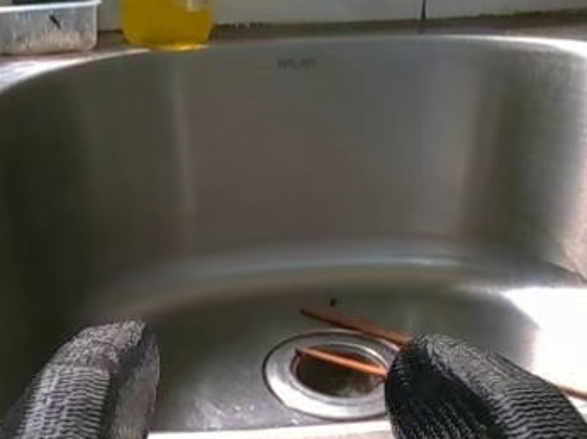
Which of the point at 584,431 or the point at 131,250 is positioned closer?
the point at 584,431

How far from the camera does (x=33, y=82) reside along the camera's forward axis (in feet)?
1.381

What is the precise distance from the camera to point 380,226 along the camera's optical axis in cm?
58.9

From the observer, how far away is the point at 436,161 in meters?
0.568

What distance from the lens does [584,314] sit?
513 millimetres

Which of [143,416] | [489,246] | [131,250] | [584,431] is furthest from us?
[489,246]

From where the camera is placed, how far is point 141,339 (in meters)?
0.103

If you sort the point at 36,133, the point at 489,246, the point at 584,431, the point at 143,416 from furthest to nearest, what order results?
the point at 489,246, the point at 36,133, the point at 143,416, the point at 584,431

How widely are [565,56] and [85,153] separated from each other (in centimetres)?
33.9

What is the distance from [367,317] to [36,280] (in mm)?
259

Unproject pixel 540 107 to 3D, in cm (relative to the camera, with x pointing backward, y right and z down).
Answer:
(-52.8, 17.6, -7.9)

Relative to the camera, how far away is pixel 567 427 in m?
0.071

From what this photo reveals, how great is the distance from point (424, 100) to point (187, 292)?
0.236 m

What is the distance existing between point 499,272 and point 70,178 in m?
0.337

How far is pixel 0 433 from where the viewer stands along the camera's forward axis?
7.3cm

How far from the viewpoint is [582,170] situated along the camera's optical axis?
1.690 ft

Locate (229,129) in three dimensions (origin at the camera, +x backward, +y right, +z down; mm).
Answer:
(-538, -50, -68)

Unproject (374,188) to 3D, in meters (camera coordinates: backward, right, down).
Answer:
(-0.578, 0.064, -0.024)

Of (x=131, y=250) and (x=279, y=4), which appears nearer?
(x=131, y=250)

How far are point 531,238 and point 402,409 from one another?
1.582 ft

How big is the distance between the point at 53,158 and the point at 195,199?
0.135m

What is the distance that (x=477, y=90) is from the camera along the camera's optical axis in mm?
546

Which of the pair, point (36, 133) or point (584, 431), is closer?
point (584, 431)
